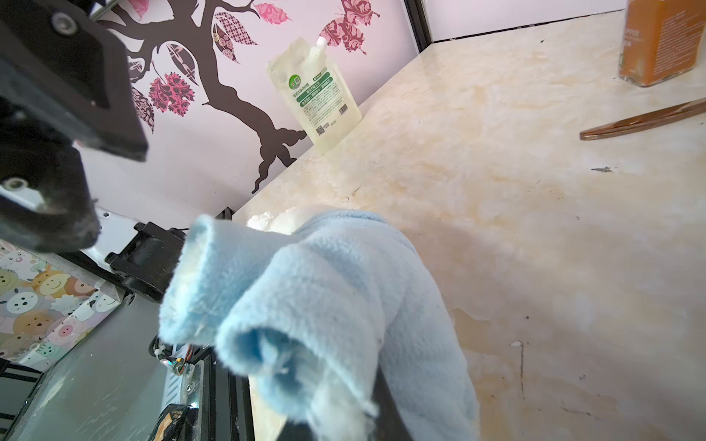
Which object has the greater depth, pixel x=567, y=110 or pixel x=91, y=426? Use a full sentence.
Out of pixel x=567, y=110 and pixel x=91, y=426, the one further from the camera is pixel x=91, y=426.
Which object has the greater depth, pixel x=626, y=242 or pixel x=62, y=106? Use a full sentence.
Out of pixel x=626, y=242 and pixel x=62, y=106, the one further from the camera is pixel x=626, y=242.
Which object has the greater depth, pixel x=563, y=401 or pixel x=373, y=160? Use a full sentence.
Out of pixel x=563, y=401 and pixel x=373, y=160, the one further from the camera is pixel x=373, y=160.
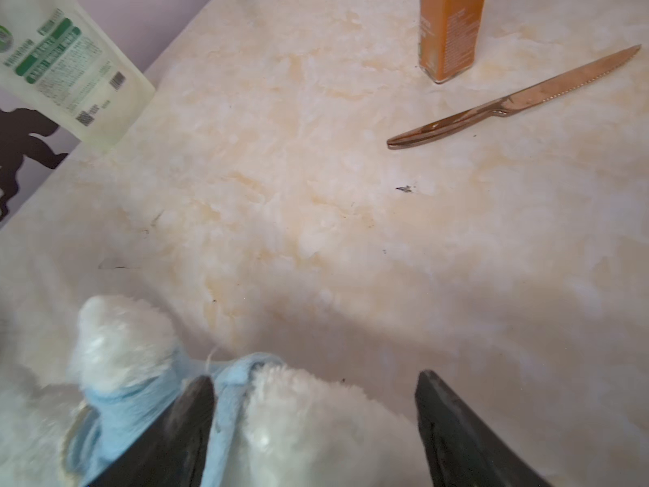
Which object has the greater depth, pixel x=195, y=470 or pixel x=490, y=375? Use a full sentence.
Out of pixel x=195, y=470 and pixel x=490, y=375, the one further from the camera is pixel x=490, y=375.
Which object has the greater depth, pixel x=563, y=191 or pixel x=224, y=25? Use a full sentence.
Out of pixel x=563, y=191 and pixel x=224, y=25, the one further from the camera is pixel x=224, y=25.
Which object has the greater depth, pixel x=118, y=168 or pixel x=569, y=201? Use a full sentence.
Out of pixel x=118, y=168 and pixel x=569, y=201, the one further from the camera is pixel x=118, y=168.
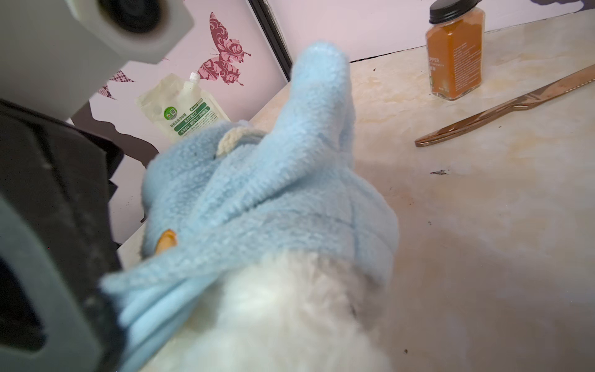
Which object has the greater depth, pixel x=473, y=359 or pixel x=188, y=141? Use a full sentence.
Out of pixel x=473, y=359 and pixel x=188, y=141, the one further from the camera is pixel x=473, y=359.
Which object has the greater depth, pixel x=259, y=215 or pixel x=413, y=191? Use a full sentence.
Out of pixel x=259, y=215 and pixel x=413, y=191, the one further from the camera is pixel x=413, y=191.
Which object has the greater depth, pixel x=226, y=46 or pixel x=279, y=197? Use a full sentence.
Out of pixel x=226, y=46 and pixel x=279, y=197, the one further from the camera is pixel x=226, y=46.
